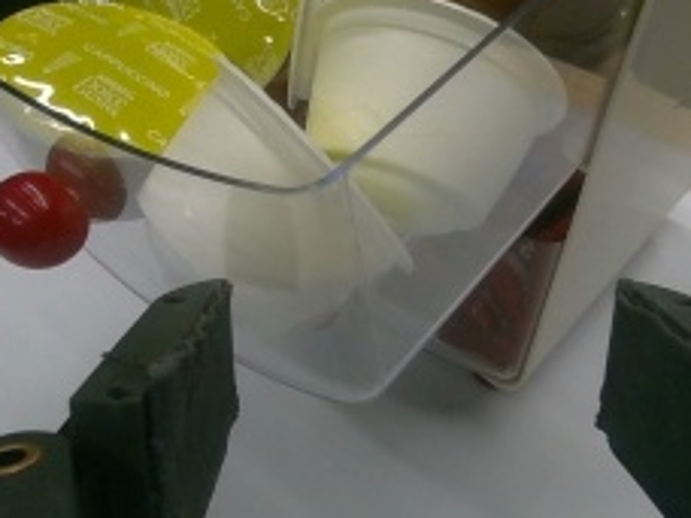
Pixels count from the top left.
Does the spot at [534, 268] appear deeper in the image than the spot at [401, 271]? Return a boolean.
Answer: True
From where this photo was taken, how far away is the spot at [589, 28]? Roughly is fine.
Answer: 13 cm
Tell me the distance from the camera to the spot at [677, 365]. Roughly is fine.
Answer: 8 cm
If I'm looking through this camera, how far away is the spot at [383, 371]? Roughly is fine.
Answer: 12 cm
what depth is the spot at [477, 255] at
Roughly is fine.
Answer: 13 cm
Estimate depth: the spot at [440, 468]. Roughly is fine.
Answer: 21 cm
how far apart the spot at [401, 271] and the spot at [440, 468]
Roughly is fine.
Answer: 12 cm
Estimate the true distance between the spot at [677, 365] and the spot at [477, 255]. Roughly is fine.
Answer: 6 cm
